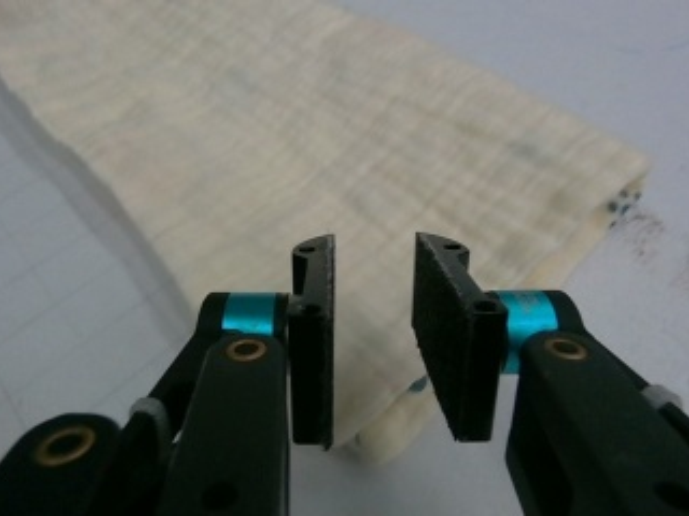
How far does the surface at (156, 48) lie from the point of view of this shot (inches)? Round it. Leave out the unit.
9
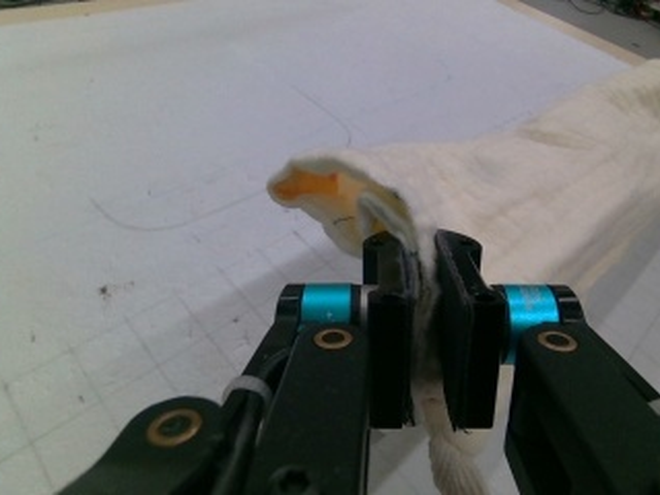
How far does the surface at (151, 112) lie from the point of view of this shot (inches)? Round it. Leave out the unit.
11
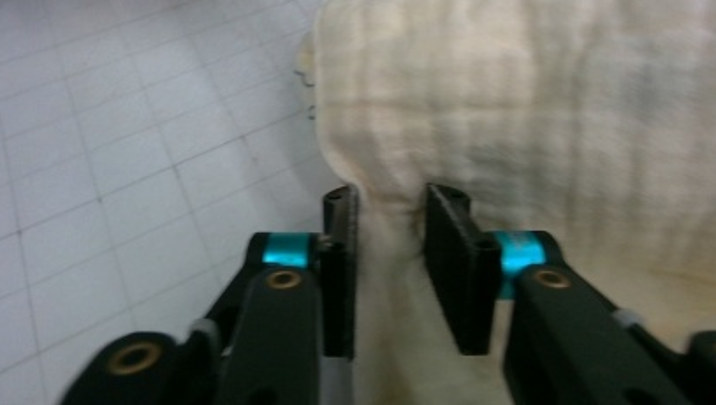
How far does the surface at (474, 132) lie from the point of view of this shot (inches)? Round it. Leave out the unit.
4
